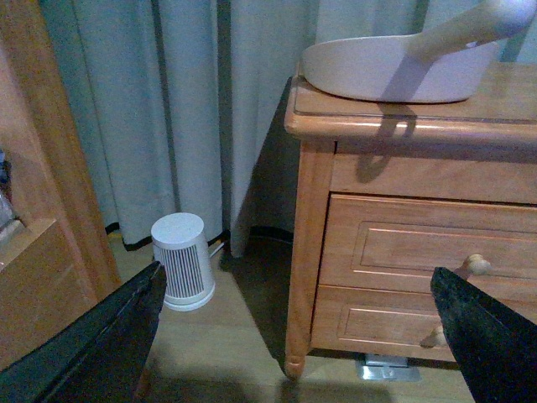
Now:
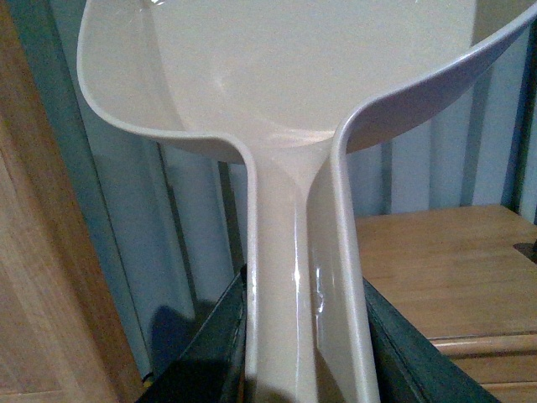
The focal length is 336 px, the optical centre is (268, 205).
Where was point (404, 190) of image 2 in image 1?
hidden
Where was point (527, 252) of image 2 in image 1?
out of view
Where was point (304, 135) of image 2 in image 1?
out of view
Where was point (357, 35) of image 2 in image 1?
out of view
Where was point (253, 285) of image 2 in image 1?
moved
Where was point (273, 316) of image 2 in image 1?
moved
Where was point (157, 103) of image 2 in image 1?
out of view
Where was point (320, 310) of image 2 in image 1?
moved
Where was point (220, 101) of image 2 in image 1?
out of view
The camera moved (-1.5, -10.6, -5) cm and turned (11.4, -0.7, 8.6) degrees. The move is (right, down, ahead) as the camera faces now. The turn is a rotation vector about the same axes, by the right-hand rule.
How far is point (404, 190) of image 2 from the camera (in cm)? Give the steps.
Match in image 1: hidden, so can't triangulate
Depth ≈ 77.6 cm
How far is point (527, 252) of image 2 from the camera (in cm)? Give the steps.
Match in image 1: out of view, so can't triangulate
Depth ≈ 58.9 cm
